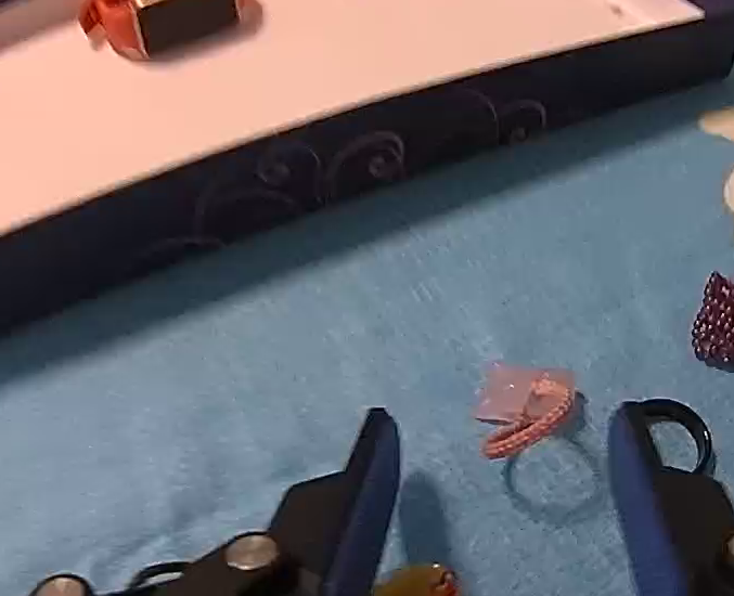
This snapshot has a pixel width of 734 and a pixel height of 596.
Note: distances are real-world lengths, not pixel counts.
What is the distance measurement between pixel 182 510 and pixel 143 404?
29 mm

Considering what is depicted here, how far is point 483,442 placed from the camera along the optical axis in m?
0.141

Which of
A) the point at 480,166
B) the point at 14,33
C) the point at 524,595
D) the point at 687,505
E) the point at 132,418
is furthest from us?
the point at 14,33

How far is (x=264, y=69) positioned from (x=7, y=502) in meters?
0.169

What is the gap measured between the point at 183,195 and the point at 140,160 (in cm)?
5.6

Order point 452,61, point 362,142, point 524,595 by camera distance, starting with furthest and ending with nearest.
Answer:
1. point 452,61
2. point 362,142
3. point 524,595

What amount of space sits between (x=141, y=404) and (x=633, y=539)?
0.111 metres

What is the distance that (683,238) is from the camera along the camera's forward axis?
6.80 inches

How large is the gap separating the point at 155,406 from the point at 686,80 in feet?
0.677

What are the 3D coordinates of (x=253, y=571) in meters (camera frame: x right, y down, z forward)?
(-0.015, 0.033, 0.077)

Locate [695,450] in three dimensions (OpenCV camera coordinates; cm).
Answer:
(7.2, 3.5, 13.3)

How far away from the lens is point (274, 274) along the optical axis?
0.570 ft

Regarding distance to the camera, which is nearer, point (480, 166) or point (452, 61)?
point (480, 166)

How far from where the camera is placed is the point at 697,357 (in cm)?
14.8

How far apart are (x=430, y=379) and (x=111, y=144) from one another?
0.453ft

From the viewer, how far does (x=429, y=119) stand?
17.8cm

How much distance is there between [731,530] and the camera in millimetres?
77

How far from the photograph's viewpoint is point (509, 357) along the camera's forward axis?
6.04 inches

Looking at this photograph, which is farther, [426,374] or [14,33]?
[14,33]

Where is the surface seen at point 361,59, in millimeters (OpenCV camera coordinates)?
(-4, -87, 235)

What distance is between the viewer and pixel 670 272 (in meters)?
0.166

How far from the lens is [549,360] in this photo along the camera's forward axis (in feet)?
0.499

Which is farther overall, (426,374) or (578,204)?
(578,204)
